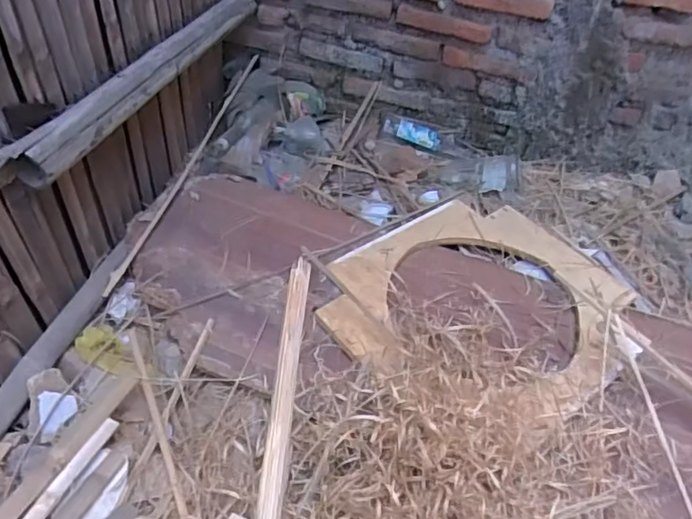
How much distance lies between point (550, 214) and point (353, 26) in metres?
0.603

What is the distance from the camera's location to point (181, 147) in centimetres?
124.1

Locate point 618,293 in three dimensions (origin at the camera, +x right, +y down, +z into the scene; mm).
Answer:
(471, 58, 990)

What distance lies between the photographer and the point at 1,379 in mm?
816

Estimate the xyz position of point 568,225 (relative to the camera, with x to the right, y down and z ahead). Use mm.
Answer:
(456, -69, 1172)

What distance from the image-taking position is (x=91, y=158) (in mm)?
931

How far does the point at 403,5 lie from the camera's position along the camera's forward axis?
1.239 metres

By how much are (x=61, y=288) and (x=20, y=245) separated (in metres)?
0.134

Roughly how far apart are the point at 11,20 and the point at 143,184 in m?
0.434

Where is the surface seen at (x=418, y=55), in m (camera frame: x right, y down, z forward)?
(0.164, -0.460, 1.292)

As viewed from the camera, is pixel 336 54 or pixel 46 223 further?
pixel 336 54

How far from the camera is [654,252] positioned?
44.25 inches

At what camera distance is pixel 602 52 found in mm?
1172

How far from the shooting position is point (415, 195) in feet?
4.120

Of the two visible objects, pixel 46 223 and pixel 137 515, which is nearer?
pixel 137 515

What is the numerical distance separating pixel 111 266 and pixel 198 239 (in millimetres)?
157

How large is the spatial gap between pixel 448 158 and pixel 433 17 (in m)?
0.306

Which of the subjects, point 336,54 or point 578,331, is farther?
point 336,54

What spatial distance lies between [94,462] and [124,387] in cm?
10.5

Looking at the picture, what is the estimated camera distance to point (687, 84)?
119.7cm

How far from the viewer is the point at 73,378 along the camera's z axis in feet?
2.815

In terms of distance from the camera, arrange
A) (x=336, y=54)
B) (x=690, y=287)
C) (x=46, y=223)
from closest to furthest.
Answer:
(x=46, y=223) < (x=690, y=287) < (x=336, y=54)

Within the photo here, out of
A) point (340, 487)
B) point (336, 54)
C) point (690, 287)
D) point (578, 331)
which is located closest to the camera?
point (340, 487)
